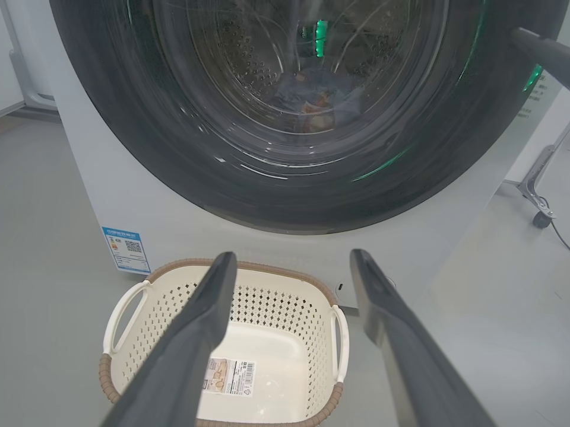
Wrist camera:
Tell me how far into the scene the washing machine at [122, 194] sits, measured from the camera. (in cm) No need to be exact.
44 centimeters

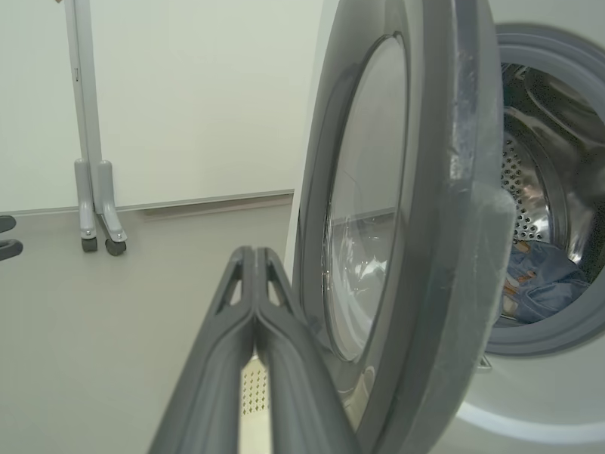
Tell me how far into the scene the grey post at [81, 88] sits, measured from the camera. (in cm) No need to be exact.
108 centimeters

